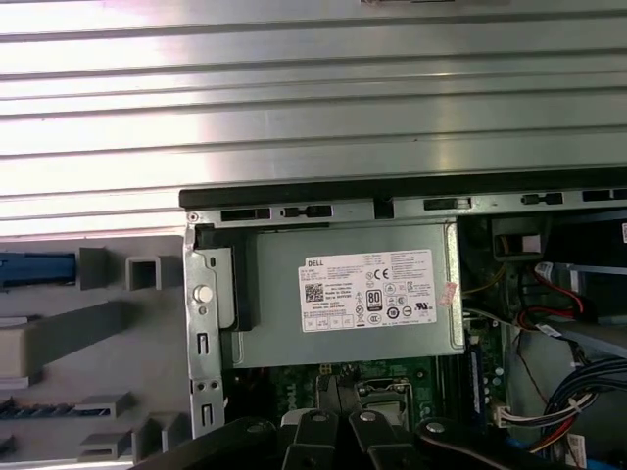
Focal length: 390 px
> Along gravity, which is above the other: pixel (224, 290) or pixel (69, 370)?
Pixel (224, 290).
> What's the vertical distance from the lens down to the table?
~37.6 centimetres.
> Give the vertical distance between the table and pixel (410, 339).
~15.2 centimetres.
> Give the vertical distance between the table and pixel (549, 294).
~3.9 centimetres.
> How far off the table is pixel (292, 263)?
~15.4 centimetres.
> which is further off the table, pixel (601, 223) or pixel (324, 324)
Pixel (324, 324).
